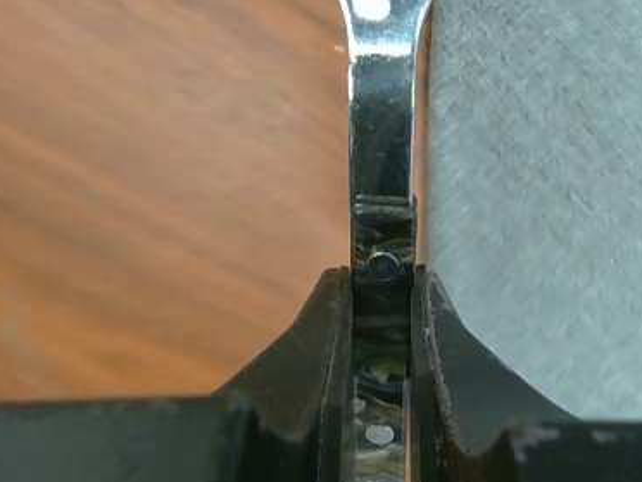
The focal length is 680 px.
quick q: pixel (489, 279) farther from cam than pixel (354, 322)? yes
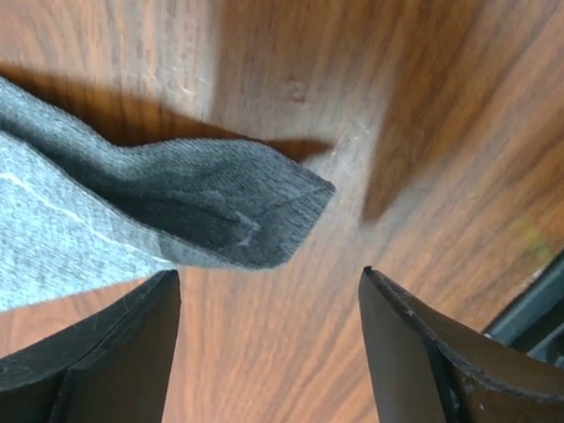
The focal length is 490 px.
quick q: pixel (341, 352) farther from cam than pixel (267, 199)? yes
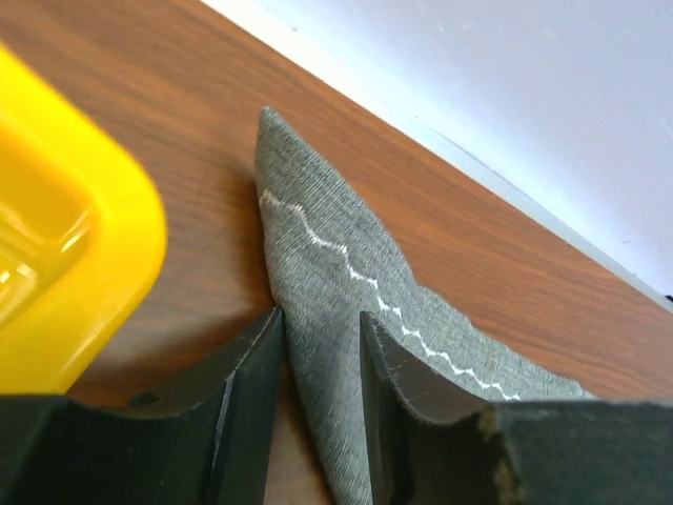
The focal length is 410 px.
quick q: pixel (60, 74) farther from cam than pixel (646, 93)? no
